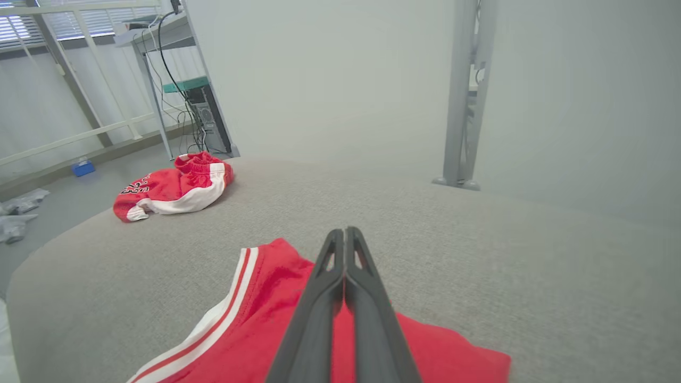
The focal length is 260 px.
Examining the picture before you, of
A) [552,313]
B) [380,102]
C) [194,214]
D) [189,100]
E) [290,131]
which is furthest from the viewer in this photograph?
[189,100]

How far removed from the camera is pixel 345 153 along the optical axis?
0.81 meters

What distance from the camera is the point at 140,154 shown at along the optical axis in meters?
2.15

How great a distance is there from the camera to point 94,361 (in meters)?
0.21

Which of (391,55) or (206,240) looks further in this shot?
(391,55)

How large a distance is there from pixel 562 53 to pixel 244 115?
971 mm

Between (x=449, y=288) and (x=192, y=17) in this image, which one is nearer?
(x=449, y=288)

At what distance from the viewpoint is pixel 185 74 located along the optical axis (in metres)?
2.18

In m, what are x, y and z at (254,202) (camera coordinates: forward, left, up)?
(0.387, 0.128, 0.016)

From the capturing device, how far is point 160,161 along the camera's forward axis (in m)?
1.89

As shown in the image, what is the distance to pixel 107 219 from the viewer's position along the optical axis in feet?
1.42

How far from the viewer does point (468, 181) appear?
637 millimetres

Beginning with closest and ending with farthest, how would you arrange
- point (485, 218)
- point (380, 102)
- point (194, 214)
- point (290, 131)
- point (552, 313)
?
point (552, 313) < point (485, 218) < point (194, 214) < point (380, 102) < point (290, 131)

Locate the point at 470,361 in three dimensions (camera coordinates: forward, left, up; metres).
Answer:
(0.151, -0.076, -0.087)

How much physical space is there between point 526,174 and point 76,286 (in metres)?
0.77

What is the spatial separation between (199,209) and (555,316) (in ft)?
1.40

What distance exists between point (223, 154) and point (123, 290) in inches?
64.07

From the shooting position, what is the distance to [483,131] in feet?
1.83

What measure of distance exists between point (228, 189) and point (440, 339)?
0.40 meters

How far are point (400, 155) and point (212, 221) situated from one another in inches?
20.01

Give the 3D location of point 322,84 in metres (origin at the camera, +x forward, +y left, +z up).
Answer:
(0.735, 0.053, 0.363)

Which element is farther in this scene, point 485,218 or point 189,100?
point 189,100

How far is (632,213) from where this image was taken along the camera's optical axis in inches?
18.31
